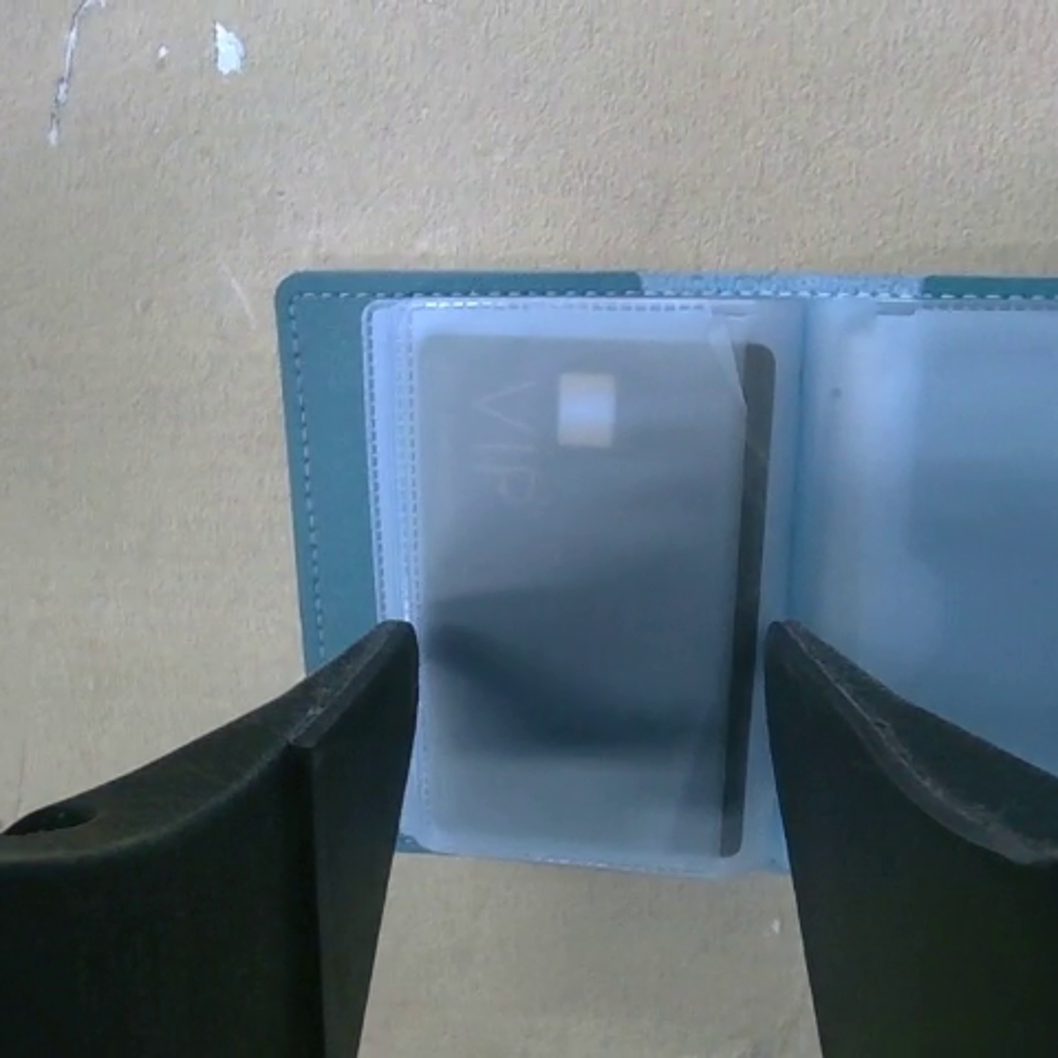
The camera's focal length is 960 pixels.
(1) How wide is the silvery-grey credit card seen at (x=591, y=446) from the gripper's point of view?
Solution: Around 5.3 cm, I'd say.
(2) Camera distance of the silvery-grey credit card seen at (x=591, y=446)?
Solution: Roughly 14.4 cm.
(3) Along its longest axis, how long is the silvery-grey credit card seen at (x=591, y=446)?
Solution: 8.3 cm.
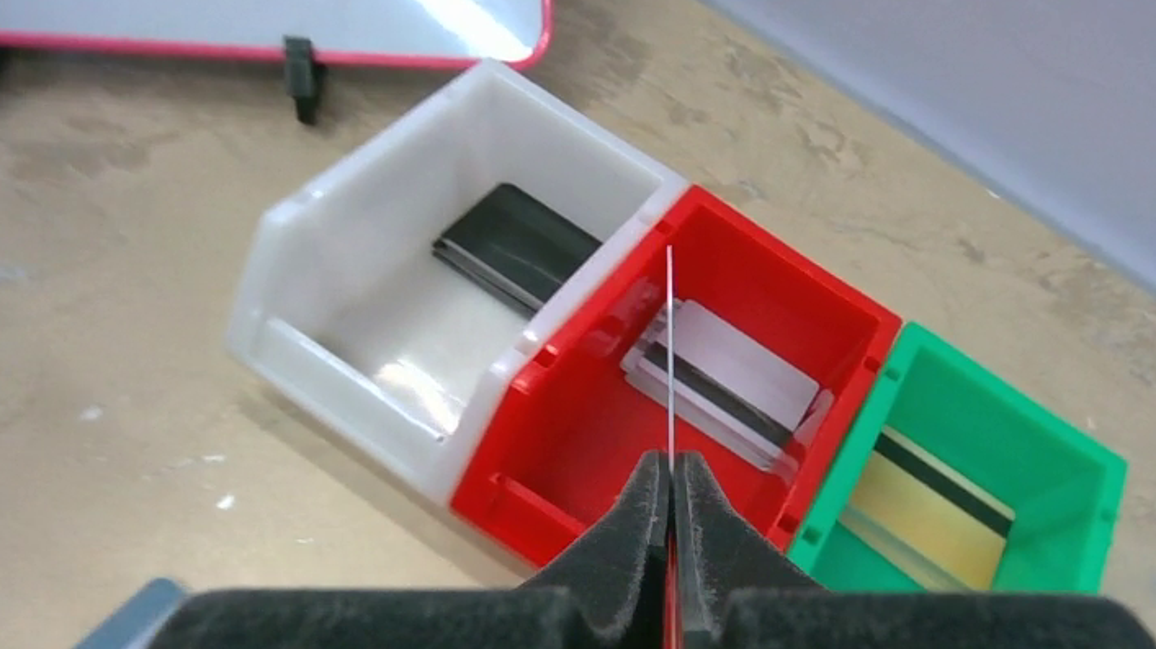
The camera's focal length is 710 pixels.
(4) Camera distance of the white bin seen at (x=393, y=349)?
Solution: Roughly 34.6 cm.
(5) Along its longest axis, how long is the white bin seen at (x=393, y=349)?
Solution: 18.4 cm.
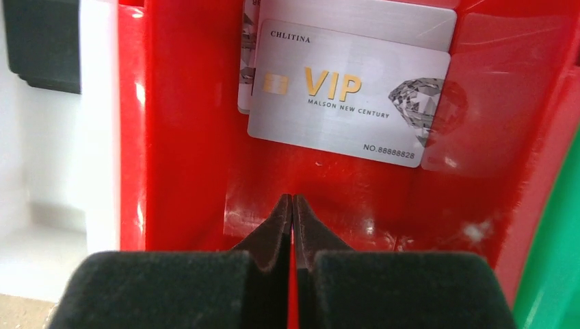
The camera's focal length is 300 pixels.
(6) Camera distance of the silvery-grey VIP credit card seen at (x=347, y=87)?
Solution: Roughly 13.9 cm.
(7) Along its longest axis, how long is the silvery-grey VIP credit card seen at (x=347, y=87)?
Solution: 8.6 cm.
